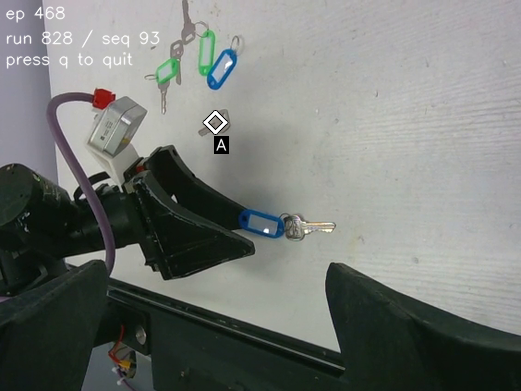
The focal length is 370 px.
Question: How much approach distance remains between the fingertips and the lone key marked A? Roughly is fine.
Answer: 0.27m

